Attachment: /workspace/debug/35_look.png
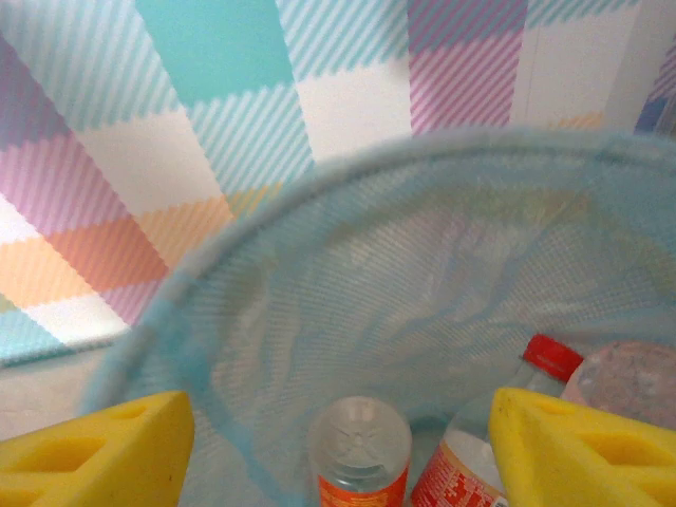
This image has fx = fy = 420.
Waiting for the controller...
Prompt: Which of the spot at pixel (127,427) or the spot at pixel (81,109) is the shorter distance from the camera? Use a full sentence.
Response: Depth-wise, of the spot at pixel (127,427) and the spot at pixel (81,109), the nearer is the spot at pixel (127,427).

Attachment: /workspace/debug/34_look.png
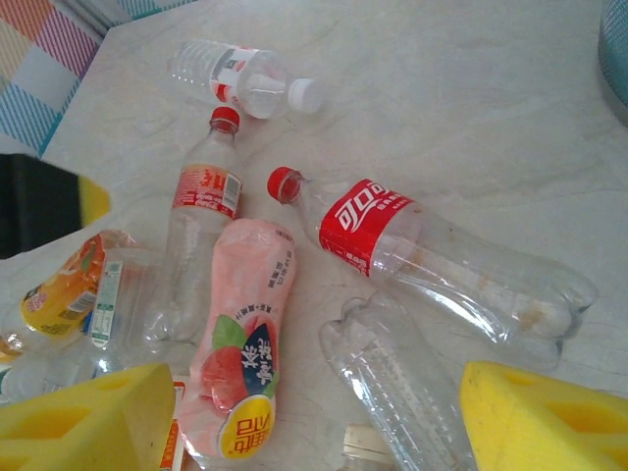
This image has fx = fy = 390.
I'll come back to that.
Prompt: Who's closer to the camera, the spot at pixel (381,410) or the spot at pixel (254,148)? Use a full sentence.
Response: Between the spot at pixel (254,148) and the spot at pixel (381,410), the nearer to the camera turns out to be the spot at pixel (381,410).

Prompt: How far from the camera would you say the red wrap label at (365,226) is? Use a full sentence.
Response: The red wrap label at (365,226) is at a depth of 25.6 centimeters.

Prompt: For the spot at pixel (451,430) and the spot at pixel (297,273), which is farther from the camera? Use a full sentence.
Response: Measured from the camera, the farther of the spot at pixel (451,430) and the spot at pixel (297,273) is the spot at pixel (297,273).

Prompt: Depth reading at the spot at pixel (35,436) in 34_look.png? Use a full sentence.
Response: The distance between the lens and the spot at pixel (35,436) in 34_look.png is 6.8 centimeters.

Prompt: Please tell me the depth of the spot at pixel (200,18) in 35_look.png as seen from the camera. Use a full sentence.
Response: The camera is separated from the spot at pixel (200,18) in 35_look.png by 27.1 centimeters.

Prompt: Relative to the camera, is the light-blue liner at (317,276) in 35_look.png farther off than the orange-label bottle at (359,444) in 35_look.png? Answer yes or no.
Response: no

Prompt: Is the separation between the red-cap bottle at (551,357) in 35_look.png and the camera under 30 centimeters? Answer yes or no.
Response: yes

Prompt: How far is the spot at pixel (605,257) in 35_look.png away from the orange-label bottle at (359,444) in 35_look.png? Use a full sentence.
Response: The straight-line distance between the spot at pixel (605,257) in 35_look.png and the orange-label bottle at (359,444) in 35_look.png is 16.1 centimeters.

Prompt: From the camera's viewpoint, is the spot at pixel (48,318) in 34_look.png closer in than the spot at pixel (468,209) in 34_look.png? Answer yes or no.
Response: no

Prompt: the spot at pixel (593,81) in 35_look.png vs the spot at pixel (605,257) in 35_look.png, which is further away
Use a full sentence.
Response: Ranking the spot at pixel (593,81) in 35_look.png and the spot at pixel (605,257) in 35_look.png by depth, the farther comes out as the spot at pixel (593,81) in 35_look.png.

